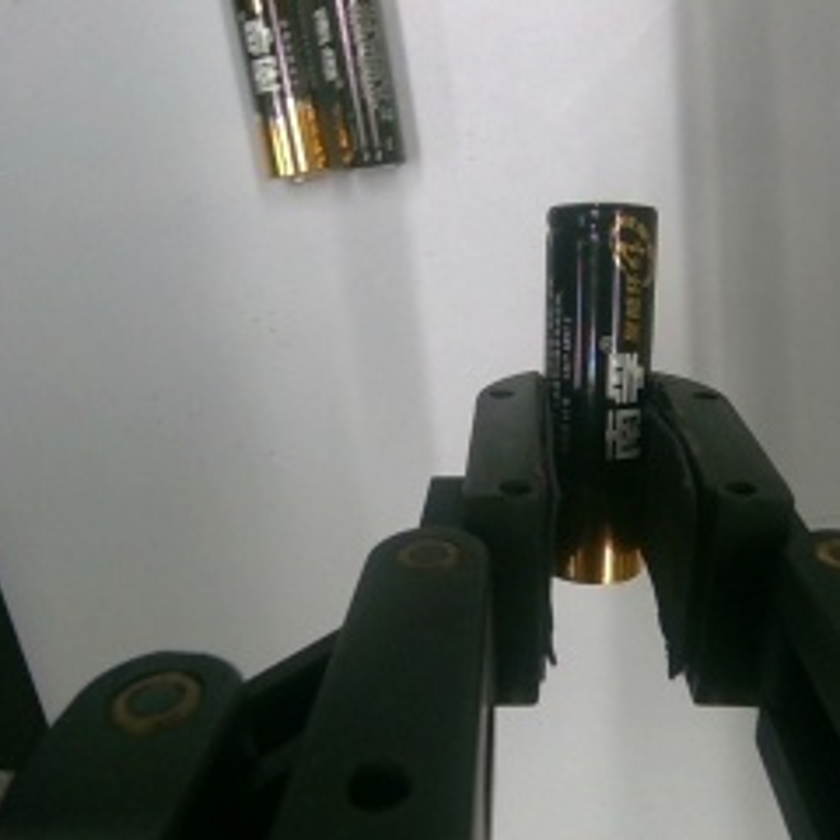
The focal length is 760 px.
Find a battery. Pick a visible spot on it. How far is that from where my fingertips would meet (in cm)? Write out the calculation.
Where the fingertips would meet: at (594, 464), depth ≈ 11.2 cm
Battery: at (600, 236), depth ≈ 8.9 cm
Forward = object depth − fingertip depth = 8.9 − 11.2 = -2.3 cm
Right of the fingertips ≈ -0.1 cm
Down from the fingertips ≈ -2.8 cm
Total distance = √(forward² + right² + down²) = √((-2.3)² + (-0.1)² + (-2.8)²) = 3.6 cm
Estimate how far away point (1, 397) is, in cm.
18.3
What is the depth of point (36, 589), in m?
0.198
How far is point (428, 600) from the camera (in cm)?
6.6
